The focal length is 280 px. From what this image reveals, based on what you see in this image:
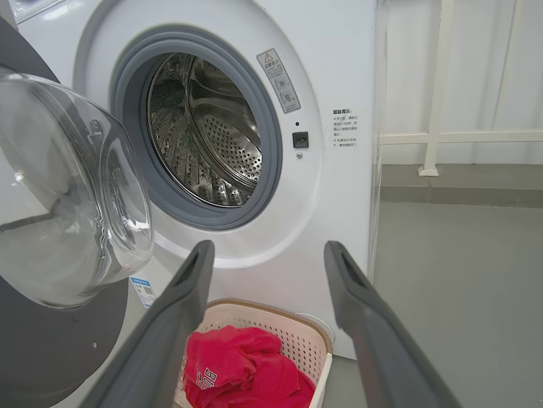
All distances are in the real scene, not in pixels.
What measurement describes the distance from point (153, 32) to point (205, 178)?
457 millimetres

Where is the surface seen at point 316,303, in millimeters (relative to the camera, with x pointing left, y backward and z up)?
(-86, -525, -192)

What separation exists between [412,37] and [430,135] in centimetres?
39.4

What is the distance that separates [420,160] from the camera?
131.4 centimetres

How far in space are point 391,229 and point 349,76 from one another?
0.825 m

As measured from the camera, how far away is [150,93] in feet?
1.876

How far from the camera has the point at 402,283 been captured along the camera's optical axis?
2.578ft

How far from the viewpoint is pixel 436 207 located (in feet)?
3.790

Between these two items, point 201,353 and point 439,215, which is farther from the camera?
point 439,215

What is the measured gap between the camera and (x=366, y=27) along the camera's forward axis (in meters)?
0.322

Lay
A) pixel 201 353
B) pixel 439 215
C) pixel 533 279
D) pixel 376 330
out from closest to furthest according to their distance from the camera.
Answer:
pixel 376 330, pixel 201 353, pixel 533 279, pixel 439 215

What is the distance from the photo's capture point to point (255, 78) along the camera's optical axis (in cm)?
40.7

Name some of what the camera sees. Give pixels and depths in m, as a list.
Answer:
- white railing (492, 136): 1.137 m
- basket (314, 331): 0.510 m

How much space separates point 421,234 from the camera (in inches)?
39.33

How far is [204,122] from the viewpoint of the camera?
900 millimetres

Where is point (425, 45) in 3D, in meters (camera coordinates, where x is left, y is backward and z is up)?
(-0.610, -1.157, 0.628)

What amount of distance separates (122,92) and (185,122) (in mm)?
378

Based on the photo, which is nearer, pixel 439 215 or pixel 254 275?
pixel 254 275
